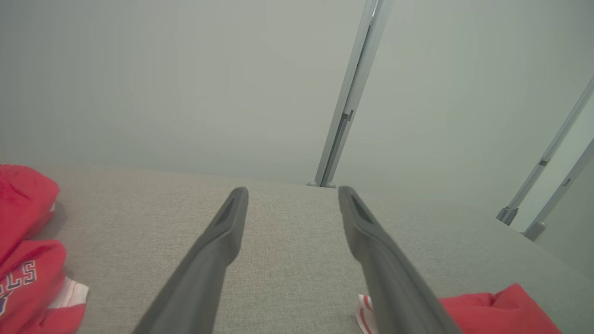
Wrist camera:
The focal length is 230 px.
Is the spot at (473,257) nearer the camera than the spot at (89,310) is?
nope
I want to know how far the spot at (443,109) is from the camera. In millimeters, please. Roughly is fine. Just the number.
782
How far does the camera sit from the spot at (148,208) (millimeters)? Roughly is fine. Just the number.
292
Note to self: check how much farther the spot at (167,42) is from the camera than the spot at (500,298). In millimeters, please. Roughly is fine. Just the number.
321
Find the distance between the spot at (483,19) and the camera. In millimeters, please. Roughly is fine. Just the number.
675
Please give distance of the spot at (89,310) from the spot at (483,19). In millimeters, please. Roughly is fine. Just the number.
1061
